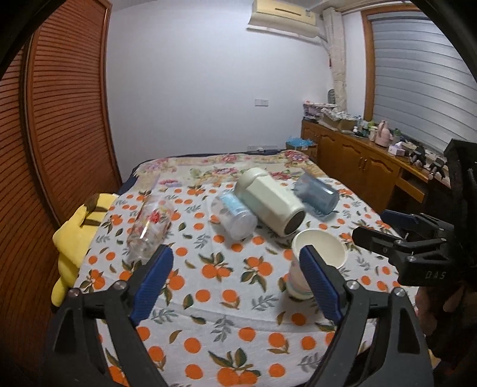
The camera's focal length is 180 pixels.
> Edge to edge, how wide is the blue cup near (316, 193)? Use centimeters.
6.2
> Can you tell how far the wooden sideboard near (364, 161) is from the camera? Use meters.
1.330
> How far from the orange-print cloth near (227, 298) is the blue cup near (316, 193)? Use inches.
11.4
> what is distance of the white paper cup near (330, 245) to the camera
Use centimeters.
21.2
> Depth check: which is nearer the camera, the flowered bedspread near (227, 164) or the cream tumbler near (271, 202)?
cream tumbler
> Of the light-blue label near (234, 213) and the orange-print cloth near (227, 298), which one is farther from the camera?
light-blue label
